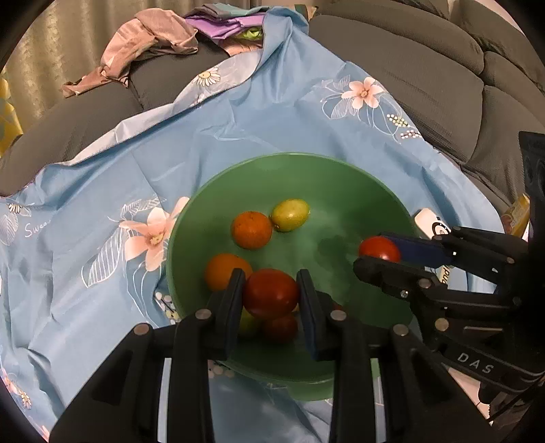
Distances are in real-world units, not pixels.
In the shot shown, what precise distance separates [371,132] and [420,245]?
0.384 meters

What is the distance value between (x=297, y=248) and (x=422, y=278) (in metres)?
0.153

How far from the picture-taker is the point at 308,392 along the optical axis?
0.287ft

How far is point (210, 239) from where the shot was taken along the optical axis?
7.84 inches

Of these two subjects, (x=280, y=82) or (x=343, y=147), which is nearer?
(x=343, y=147)

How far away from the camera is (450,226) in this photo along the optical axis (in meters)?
0.248

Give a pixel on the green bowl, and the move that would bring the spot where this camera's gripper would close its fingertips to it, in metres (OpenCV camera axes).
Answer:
(357,191), offset (0.088, -0.068, 0.073)

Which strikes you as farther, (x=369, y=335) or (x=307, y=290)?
(x=307, y=290)

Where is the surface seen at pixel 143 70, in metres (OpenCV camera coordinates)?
(-0.318, -0.373, 0.332)

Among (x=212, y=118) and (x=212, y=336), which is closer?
(x=212, y=336)

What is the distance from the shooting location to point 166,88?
0.377 metres

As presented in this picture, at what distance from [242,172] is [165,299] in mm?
145

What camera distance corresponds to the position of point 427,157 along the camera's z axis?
0.341 m

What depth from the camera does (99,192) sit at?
0.956 feet

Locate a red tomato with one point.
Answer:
(270, 293)

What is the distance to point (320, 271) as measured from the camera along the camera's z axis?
0.213 m

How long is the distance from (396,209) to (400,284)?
0.098 m

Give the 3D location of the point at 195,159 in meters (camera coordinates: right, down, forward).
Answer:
(-0.122, -0.099, 0.300)

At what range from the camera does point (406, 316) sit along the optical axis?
0.369 ft
